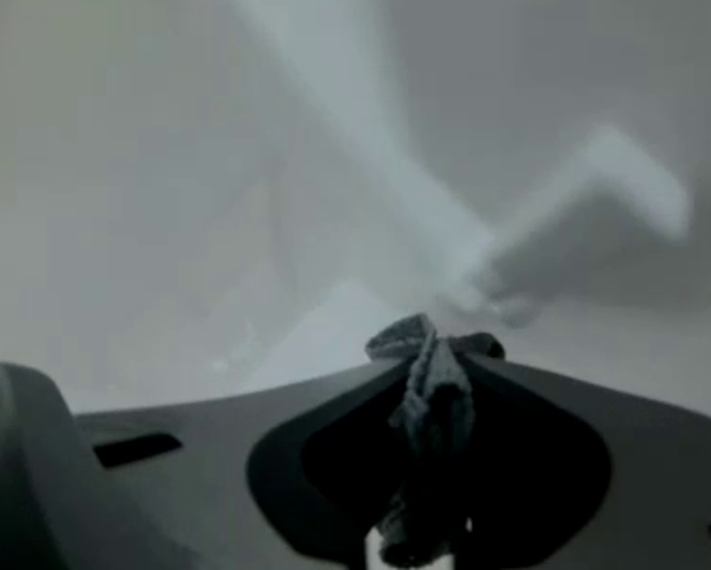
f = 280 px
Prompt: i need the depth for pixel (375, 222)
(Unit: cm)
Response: Depth: 16.4 cm.

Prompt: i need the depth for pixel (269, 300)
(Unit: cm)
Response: Depth: 17.1 cm.

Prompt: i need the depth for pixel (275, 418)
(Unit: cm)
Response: Depth: 7.3 cm.

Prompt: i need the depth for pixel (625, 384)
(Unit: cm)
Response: Depth: 11.9 cm.

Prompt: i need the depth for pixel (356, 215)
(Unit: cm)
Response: Depth: 16.7 cm.

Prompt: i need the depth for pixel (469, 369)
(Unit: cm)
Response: Depth: 9.1 cm.

